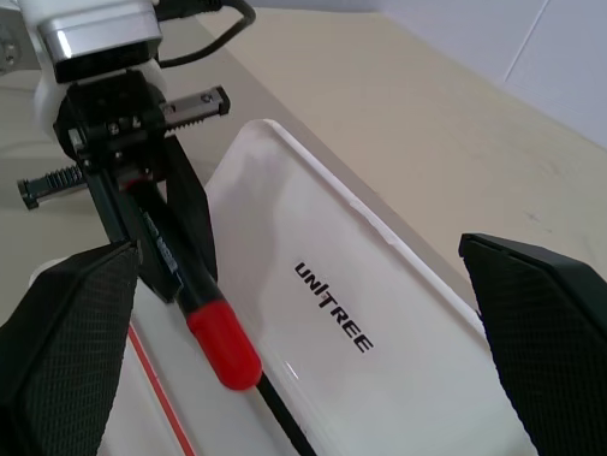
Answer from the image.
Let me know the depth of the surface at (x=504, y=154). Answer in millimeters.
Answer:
518
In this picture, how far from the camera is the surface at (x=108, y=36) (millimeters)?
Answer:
163
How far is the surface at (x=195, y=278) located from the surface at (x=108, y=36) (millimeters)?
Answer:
94
